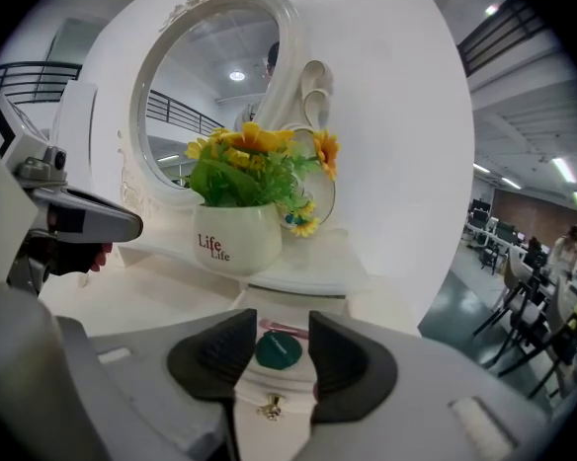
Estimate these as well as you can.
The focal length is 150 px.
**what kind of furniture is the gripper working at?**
it's a white dressing table with a mirror.

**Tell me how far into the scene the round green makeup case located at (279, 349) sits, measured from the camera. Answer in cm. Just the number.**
13.8

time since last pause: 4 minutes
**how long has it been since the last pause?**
4 minutes

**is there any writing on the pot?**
yes, there is

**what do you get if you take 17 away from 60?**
43

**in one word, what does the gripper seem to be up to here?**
tidying

